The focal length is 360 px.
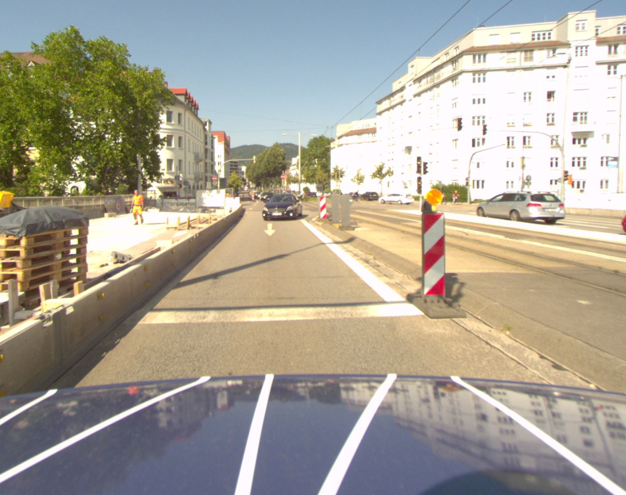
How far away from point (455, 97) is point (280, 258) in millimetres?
50402

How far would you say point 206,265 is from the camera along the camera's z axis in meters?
8.26

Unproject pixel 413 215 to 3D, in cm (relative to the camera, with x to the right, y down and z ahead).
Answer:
(556, -193, 2169)

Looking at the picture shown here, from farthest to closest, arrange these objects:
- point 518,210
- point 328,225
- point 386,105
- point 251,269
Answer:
point 386,105
point 518,210
point 328,225
point 251,269

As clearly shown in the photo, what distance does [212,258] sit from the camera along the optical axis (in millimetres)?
9153

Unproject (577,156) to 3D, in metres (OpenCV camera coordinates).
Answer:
(32.78, -11.78, 48.93)

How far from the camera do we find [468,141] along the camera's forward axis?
4934 centimetres

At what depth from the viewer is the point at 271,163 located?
61.3 meters

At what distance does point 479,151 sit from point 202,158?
41678 mm

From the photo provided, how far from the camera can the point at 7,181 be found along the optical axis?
30.8m

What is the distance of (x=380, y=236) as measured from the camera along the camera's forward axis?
470 inches

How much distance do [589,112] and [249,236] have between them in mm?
52927

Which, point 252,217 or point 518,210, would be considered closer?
point 518,210

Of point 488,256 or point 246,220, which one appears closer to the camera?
point 488,256

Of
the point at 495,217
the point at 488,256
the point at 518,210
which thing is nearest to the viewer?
the point at 488,256

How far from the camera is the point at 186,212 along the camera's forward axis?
29.3 metres

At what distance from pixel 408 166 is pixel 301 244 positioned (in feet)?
191

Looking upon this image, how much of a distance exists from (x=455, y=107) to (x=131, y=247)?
1986 inches

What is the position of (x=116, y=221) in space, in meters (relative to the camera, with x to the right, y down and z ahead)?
(-11.81, -1.51, 20.27)

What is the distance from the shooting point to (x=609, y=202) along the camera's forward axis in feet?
79.1

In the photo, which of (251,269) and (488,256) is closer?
(251,269)

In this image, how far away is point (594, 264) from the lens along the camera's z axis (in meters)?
7.96

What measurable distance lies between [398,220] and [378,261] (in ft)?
34.2
